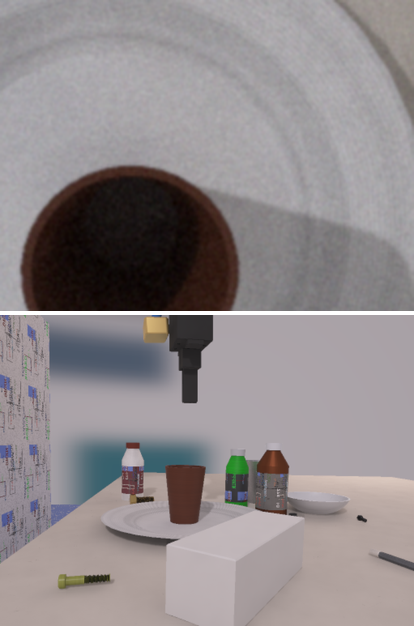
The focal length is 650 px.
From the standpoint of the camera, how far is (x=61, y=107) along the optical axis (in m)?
0.276

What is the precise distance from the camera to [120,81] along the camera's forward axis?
0.911 feet

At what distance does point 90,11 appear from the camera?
10.59 inches

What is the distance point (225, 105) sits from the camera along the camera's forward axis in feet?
0.930

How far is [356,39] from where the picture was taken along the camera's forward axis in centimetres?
27.6
